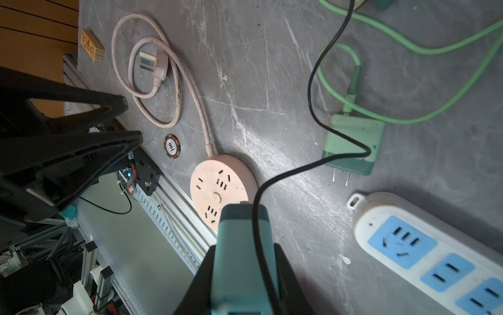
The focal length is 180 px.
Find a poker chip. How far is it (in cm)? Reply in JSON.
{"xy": [172, 146], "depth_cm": 30.6}
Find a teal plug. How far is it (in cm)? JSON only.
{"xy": [233, 226], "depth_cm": 8.5}
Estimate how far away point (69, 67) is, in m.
0.446
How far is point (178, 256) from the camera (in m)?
0.371
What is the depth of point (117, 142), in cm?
14.1
